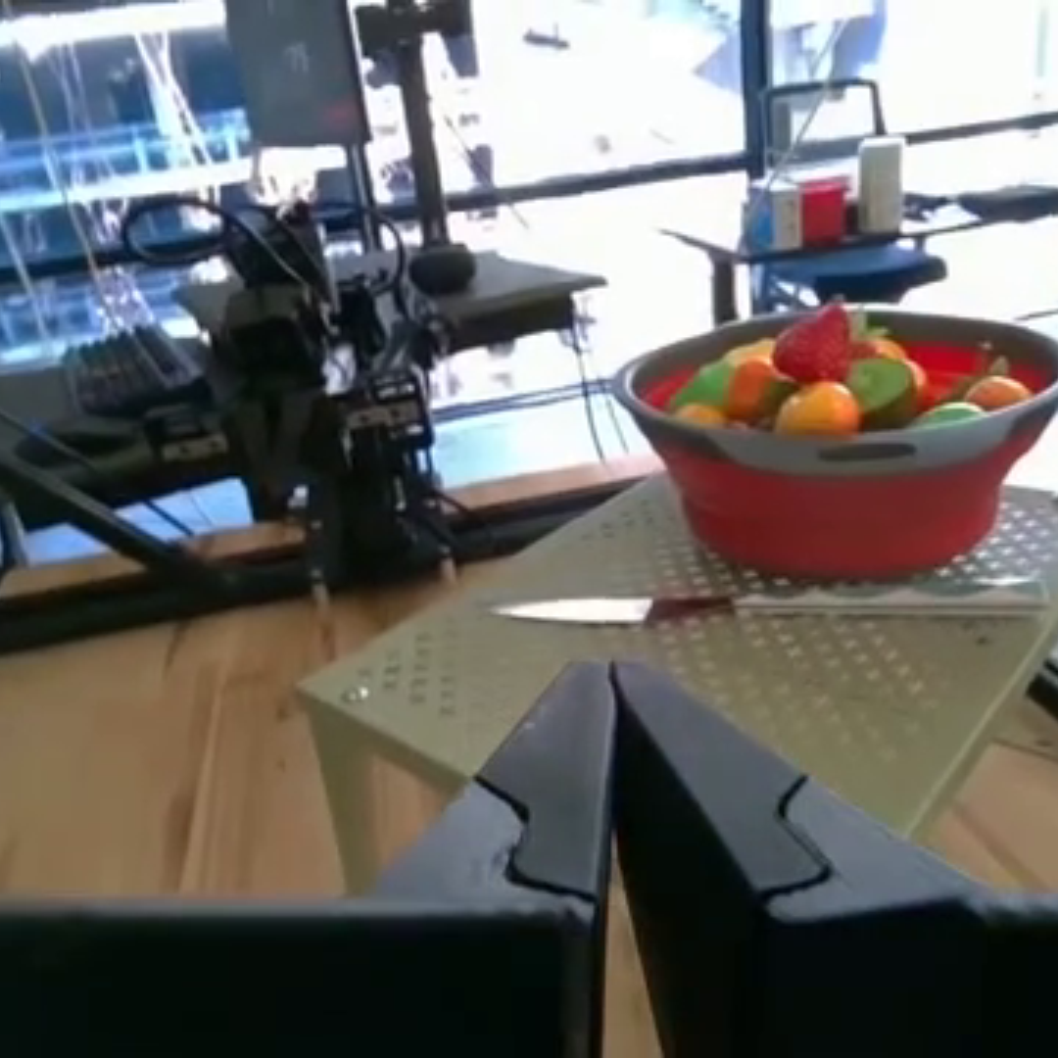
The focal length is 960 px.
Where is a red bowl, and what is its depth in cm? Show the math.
Pixel: (862, 483)
Edge pixels: (650, 442), (1035, 442)
Size in pixels = 1035 - 650 = 385 px
Physical size: about 14.7 cm
Depth = focal length * physical size / size in pixels = 960 * 14.7 / 385 = 36.7 cm
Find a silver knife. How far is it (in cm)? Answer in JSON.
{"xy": [703, 606], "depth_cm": 40.3}
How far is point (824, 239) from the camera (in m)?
2.363
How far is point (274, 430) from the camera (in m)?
0.598
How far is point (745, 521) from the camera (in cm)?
39.8
